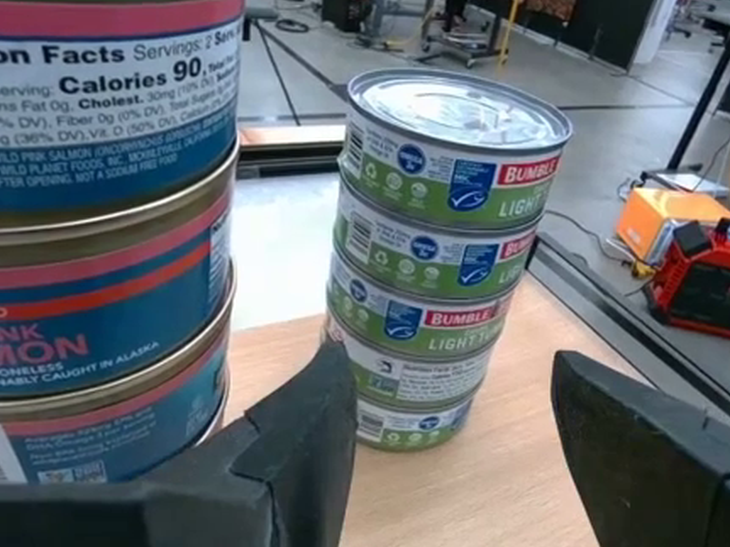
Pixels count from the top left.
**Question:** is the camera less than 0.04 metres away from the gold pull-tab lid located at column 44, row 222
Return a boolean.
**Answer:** False

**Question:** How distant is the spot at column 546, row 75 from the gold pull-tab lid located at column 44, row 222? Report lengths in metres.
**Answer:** 5.58 metres

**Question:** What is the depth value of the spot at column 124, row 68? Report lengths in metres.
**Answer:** 0.09 metres

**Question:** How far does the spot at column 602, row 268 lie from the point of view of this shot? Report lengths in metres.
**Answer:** 2.41 metres

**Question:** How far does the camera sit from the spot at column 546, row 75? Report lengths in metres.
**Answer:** 5.05 metres

